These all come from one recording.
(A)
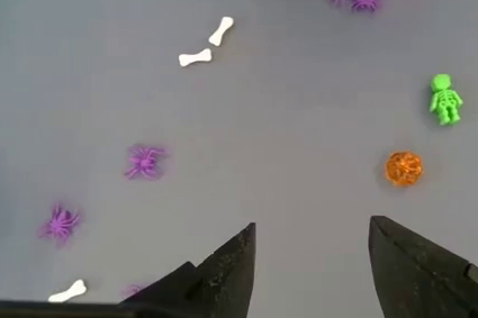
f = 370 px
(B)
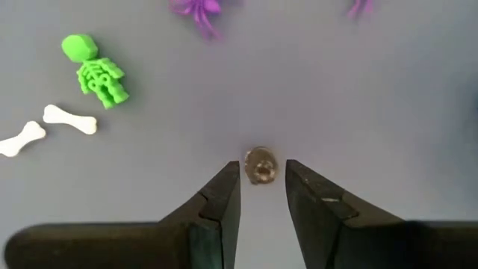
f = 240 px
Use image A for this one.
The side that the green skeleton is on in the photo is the right.
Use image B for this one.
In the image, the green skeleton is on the left.
